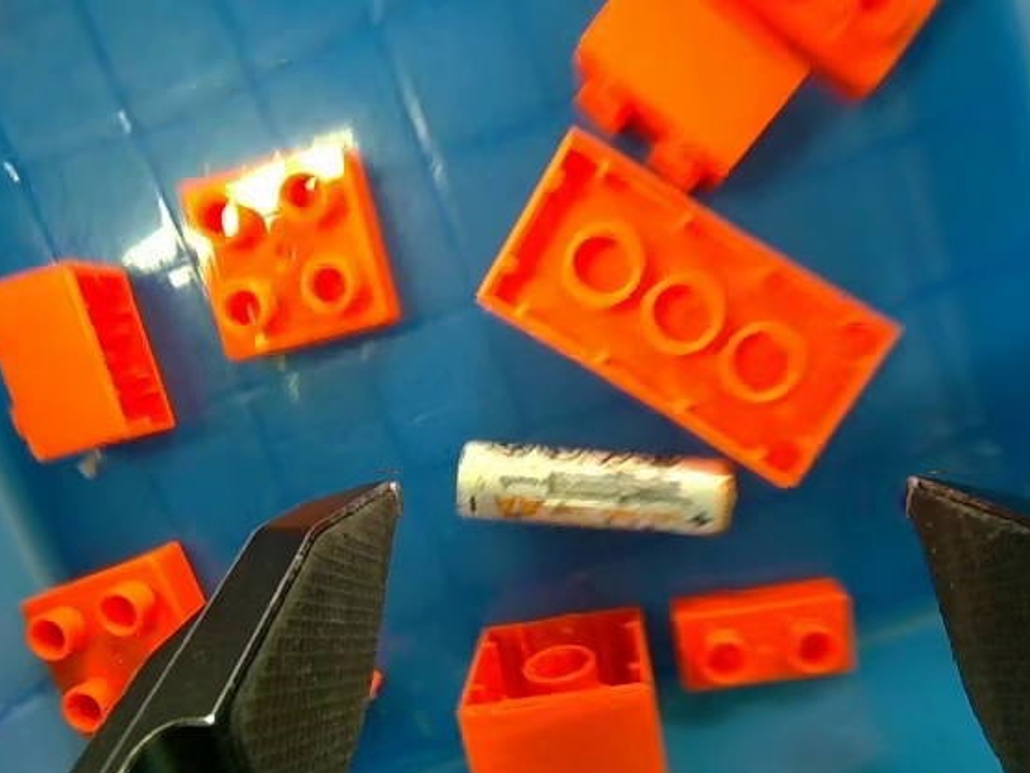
Estimate the physical length of the battery seen at column 592, row 489 from the picture.
a) 396mm b) 97mm c) 48mm d) 195mm
c) 48mm
The battery seen at column 592, row 489 — how wide is it in reality?
a) 58mm b) 28mm c) 13mm d) 121mm
c) 13mm
What distance is the battery seen at column 592, row 489 from the camera at?
a) 83mm b) 192mm c) 126mm d) 55mm
c) 126mm
